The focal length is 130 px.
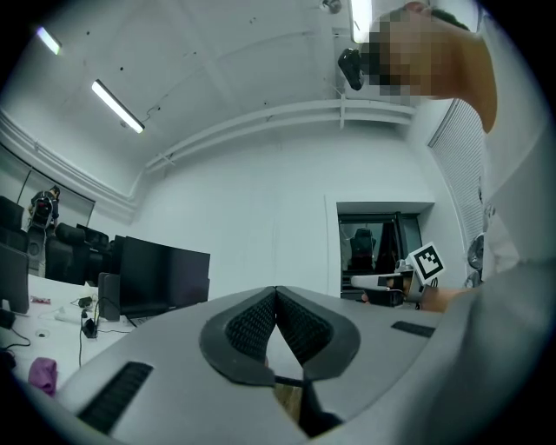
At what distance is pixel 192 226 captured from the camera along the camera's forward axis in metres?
1.608

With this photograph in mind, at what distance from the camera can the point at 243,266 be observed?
1.244 meters

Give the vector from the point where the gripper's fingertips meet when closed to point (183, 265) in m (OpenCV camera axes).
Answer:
(-0.575, 0.212, 0.579)

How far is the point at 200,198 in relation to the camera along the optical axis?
173.3cm

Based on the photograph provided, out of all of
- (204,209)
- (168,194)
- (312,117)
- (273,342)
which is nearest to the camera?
(273,342)

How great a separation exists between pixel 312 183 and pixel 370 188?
61.5cm

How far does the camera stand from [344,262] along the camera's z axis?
4.279 feet

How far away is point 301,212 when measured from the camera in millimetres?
1262

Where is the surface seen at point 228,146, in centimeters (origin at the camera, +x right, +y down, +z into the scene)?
(-79.4, -129.2, 196.6)

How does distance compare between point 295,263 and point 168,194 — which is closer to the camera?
point 295,263

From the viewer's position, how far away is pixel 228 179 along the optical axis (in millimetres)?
1685

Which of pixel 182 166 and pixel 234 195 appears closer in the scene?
pixel 234 195

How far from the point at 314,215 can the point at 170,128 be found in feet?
9.866

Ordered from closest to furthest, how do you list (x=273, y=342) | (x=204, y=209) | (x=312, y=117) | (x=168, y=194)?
(x=273, y=342) → (x=312, y=117) → (x=204, y=209) → (x=168, y=194)

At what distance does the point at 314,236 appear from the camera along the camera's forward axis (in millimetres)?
1153

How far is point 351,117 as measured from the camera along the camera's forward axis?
46.53 inches

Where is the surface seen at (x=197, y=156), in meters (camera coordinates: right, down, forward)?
(-1.523, -1.301, 2.170)

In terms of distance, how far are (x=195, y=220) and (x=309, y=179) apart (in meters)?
1.561

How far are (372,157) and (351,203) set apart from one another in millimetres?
726

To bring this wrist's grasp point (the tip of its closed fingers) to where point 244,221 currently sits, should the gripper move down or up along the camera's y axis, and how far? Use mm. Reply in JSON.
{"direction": "up", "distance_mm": 69}

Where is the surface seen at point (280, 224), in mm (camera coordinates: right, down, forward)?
(43, 21, 1280)

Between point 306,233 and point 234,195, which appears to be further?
point 234,195

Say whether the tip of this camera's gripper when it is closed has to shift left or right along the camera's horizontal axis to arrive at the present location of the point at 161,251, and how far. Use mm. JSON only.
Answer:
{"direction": "left", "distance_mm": 615}

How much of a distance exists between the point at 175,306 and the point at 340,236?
5.184 ft

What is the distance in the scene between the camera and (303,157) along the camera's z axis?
147.5cm

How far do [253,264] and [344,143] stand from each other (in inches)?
70.43

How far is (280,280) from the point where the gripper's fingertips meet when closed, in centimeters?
110.4
